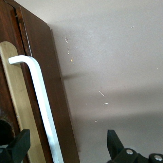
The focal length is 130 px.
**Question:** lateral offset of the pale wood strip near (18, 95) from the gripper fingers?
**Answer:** Centering the tool tip on the pale wood strip near (18, 95) calls for a sideways translation of 6.0 cm to the left.

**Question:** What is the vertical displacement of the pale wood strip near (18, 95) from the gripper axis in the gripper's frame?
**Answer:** The gripper's vertical error to the pale wood strip near (18, 95), expressed in its own frame, is 4.8 cm up.

